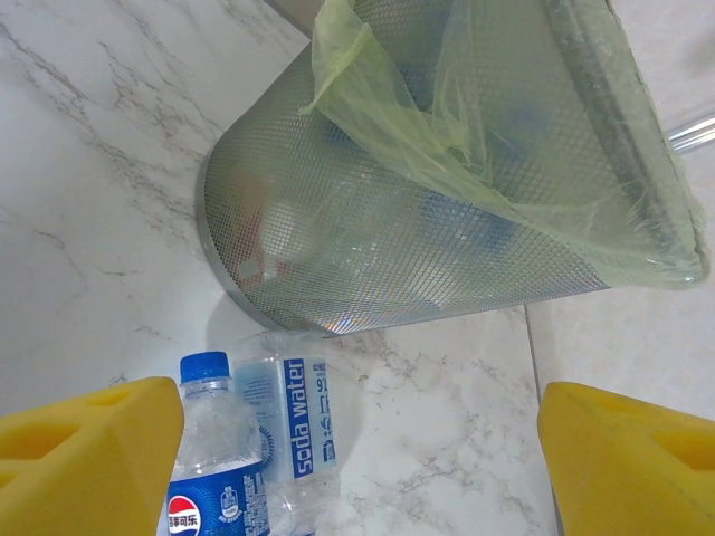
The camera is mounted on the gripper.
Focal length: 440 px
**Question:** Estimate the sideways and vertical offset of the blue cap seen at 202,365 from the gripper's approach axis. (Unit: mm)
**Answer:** left: 100 mm / down: 117 mm

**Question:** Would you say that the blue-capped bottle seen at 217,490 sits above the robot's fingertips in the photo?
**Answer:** no

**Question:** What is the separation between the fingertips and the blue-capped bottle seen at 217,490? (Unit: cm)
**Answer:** 19.1 cm

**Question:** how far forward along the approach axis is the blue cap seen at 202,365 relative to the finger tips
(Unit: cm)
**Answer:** 13.8 cm

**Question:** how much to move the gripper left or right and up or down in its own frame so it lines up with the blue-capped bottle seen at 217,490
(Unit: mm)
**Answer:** left: 79 mm / down: 154 mm

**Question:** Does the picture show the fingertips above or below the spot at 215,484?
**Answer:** above

